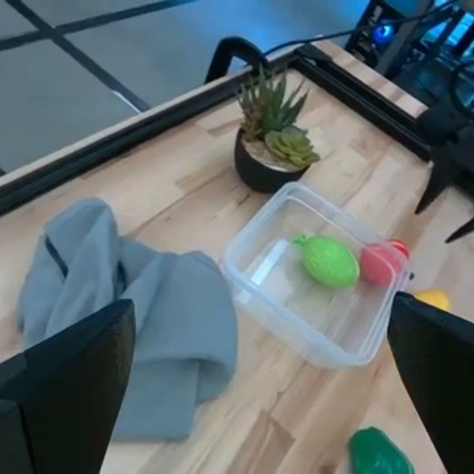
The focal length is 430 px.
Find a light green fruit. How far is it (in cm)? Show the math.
Pixel: (331, 265)
Endpoints: (311, 274), (342, 243)
Span in pixels = √((342 − 311)² + (274 − 243)²) = 44 px
Actual span ≈ 5.0 cm
Distance = focal length × actual span / span in pixels = 430 × 5.0 / 44 = 48.9 cm
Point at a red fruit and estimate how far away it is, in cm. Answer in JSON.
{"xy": [381, 258], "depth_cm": 48.8}
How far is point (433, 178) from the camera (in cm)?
49.6
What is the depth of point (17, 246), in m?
0.418
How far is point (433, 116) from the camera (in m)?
0.475
